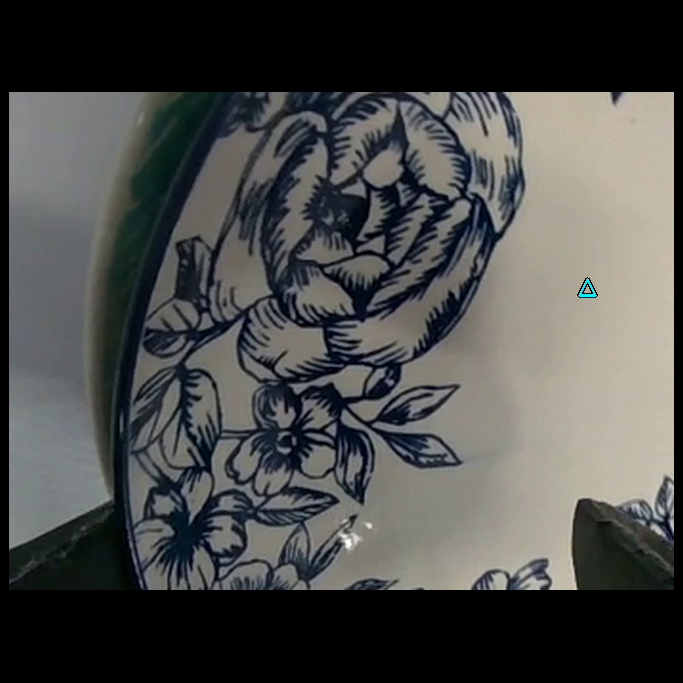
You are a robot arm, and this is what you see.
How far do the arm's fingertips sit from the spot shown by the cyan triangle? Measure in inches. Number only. 3.0
